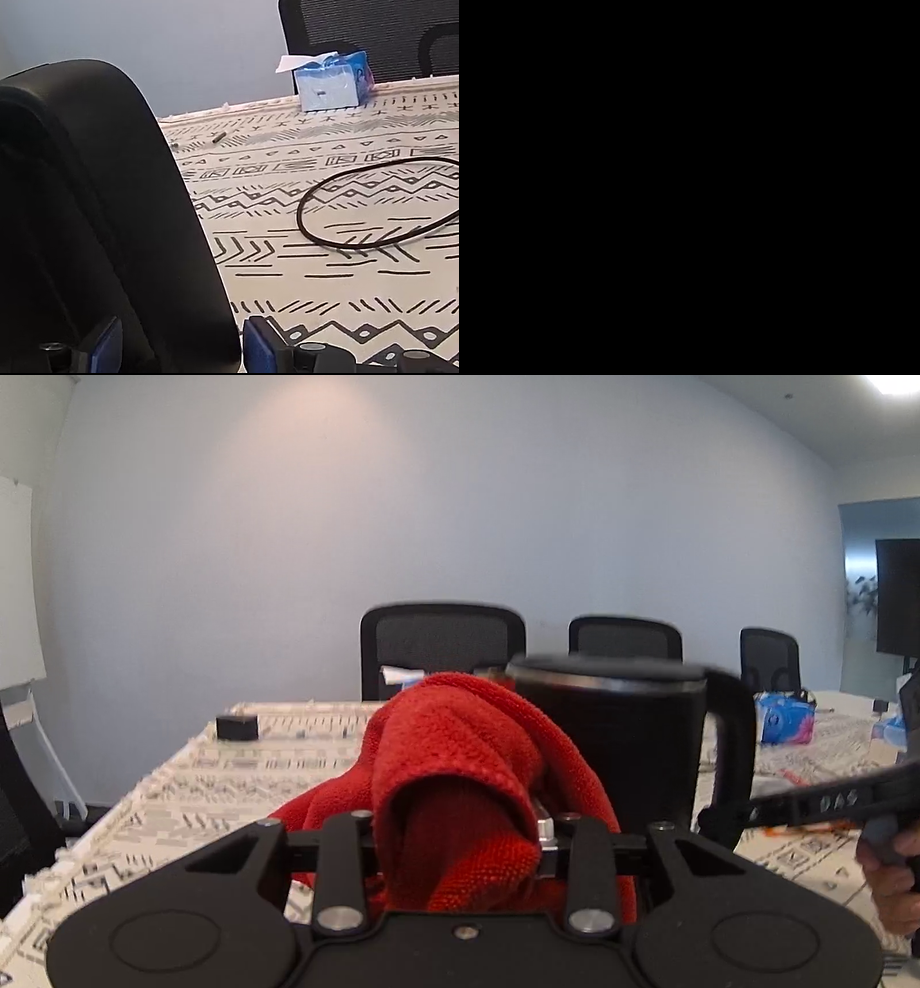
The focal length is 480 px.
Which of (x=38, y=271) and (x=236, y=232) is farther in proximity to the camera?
(x=236, y=232)

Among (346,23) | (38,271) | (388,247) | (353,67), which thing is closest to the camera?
(38,271)

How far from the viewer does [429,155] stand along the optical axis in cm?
46.6

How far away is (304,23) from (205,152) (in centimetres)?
50.4

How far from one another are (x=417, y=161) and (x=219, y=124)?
0.456 meters

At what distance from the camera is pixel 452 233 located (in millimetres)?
312

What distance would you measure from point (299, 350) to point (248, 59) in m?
1.796

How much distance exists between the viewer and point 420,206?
36.2 centimetres

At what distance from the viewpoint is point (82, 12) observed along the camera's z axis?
6.501ft

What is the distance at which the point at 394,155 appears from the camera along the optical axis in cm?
48.9

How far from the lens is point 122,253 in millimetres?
115

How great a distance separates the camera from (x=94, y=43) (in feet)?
6.617

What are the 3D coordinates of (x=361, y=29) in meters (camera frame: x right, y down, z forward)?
(0.291, -0.341, 0.974)

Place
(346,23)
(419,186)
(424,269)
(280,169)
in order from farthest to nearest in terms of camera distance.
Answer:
1. (346,23)
2. (280,169)
3. (419,186)
4. (424,269)

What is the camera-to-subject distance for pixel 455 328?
0.742 ft

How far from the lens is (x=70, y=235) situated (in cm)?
14.6

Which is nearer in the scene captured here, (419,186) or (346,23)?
(419,186)

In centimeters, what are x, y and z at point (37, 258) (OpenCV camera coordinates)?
(-6.3, 2.3, 14.8)

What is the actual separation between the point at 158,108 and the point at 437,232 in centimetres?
180.3

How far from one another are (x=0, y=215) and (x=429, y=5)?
0.985m

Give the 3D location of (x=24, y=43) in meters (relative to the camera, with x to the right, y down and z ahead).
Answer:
(-0.991, -0.721, 2.132)

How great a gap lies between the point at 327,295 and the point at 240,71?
1.639 meters

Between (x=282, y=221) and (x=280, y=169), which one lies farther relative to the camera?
(x=280, y=169)
